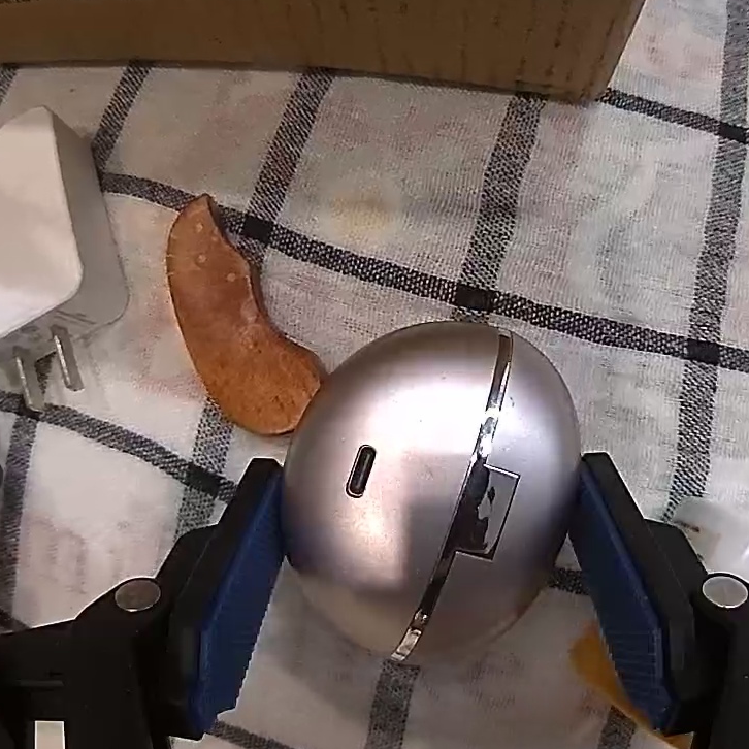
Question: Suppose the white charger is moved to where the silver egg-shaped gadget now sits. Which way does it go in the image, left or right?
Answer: right

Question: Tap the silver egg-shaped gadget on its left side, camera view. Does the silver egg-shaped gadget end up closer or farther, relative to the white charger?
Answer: farther

